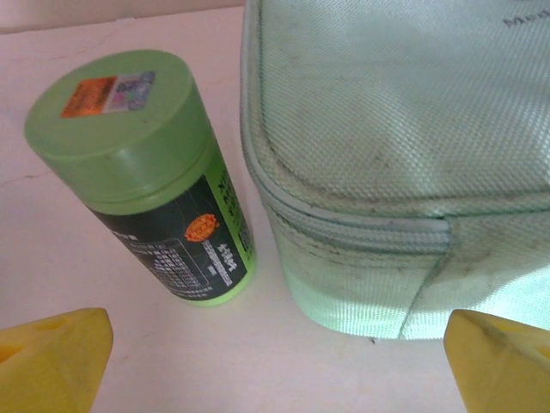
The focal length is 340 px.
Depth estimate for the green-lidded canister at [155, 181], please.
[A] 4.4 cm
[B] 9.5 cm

[B]

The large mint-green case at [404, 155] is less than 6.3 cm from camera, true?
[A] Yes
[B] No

[B]

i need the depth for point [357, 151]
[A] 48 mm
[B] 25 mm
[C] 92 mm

[C]

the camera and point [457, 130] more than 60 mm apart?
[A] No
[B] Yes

[B]

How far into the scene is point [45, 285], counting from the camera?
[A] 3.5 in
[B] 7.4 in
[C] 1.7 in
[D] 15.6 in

[B]

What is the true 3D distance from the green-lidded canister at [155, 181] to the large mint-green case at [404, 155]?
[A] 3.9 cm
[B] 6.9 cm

[B]

